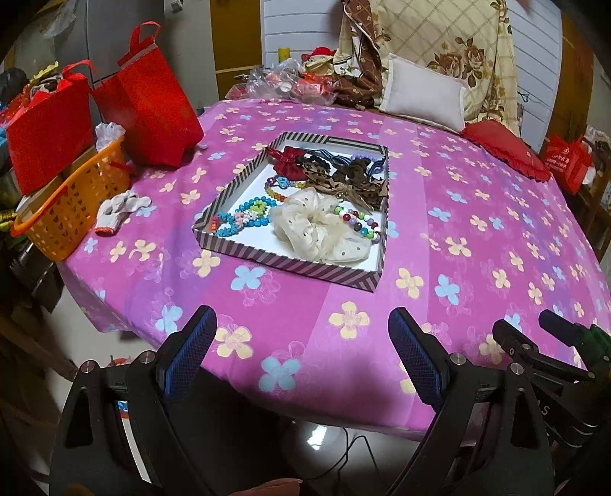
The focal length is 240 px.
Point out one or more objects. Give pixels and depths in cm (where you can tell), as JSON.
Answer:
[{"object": "shallow striped tray", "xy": [282, 263], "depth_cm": 25.2}, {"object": "white pillow", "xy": [424, 91], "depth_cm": 77.2}, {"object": "leopard-print bow", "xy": [343, 179], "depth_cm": 35.8}, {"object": "white work glove", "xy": [118, 208], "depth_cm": 31.2}, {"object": "cream dotted scrunchie", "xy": [320, 228], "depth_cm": 26.4}, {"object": "orange plastic basket", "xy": [72, 213]}]

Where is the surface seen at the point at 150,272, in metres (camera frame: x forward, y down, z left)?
(0.262, 0.030, 0.198)

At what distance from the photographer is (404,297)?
0.791 ft

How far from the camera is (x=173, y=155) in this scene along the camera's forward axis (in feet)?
1.363

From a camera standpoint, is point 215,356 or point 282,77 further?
point 282,77

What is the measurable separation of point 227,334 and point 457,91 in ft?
4.284

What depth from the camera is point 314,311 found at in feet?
0.768

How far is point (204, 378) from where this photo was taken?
7.34 inches

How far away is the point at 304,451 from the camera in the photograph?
0.500m

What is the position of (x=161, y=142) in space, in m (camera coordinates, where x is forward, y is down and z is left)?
(0.379, -0.216, 0.285)

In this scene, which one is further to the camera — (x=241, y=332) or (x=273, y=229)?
(x=273, y=229)

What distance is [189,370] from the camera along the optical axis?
7.9 cm

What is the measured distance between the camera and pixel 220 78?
3.748 ft

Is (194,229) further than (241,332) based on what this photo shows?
Yes

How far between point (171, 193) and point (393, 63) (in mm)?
1137

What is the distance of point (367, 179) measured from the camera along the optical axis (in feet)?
1.204

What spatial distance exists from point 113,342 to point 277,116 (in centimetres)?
95.8

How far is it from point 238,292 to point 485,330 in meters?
0.294
